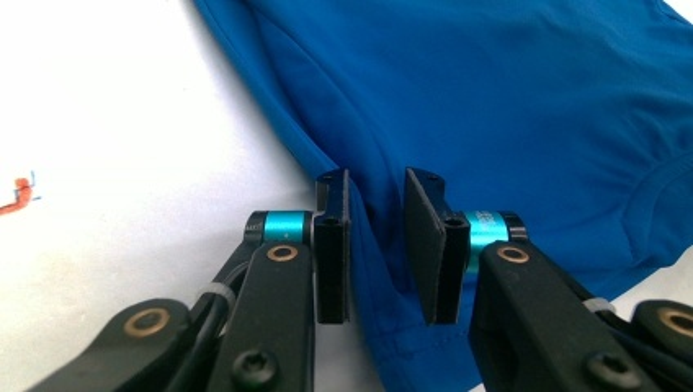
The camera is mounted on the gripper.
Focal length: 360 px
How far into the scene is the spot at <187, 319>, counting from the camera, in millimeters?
The spot at <187, 319> sits about 58 mm away.
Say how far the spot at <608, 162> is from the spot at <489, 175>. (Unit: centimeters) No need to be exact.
Straight line: 8 cm.
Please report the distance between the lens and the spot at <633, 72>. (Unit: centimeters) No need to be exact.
22 cm, roughly.
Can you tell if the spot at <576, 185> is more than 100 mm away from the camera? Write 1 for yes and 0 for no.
1
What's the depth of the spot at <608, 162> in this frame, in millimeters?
The spot at <608, 162> sits about 181 mm away.
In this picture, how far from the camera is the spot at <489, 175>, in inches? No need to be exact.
Around 6 in.
